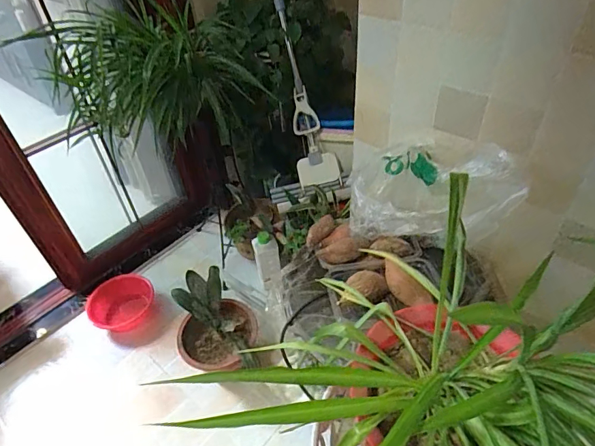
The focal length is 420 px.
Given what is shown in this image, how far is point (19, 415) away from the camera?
56.57 inches

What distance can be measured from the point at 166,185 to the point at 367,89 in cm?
115.5

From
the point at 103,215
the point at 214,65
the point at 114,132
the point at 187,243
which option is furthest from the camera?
the point at 187,243

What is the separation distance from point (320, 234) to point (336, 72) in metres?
0.991

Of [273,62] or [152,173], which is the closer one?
[273,62]

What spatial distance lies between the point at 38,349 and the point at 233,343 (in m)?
0.779

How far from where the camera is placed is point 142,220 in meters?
1.896

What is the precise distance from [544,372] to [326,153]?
112.1 centimetres

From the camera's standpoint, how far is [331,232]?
1.001 m

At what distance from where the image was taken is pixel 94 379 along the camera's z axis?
1518mm

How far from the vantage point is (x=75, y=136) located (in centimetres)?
135.9

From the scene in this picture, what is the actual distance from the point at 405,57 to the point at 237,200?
0.918 meters

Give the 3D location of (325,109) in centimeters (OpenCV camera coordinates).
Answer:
(13.2, -53.2, 193.8)

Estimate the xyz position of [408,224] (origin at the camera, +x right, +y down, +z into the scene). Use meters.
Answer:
(0.227, 0.002, 0.853)

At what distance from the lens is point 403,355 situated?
1.722 ft

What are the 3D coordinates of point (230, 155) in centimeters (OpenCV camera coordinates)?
(-25.8, -26.0, 159.7)

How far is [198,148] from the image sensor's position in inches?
63.21

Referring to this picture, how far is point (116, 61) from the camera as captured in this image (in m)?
1.086

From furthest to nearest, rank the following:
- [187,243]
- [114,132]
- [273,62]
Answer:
[187,243] > [273,62] > [114,132]

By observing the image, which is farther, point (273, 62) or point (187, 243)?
point (187, 243)

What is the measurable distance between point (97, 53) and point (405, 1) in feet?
2.568

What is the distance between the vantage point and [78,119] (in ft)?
4.330

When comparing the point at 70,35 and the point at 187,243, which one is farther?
the point at 187,243
